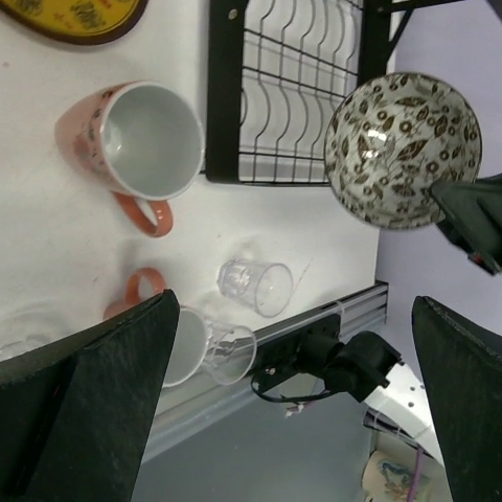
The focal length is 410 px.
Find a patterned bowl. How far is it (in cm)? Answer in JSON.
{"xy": [406, 133], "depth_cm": 31.8}
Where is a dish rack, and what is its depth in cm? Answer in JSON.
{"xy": [287, 58], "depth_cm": 50.0}
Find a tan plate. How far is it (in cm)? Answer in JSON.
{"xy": [73, 21], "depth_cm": 31.5}
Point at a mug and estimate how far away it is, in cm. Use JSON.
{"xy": [131, 135], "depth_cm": 35.7}
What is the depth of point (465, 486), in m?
0.099
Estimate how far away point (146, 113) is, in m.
0.317
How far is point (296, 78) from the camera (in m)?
0.520
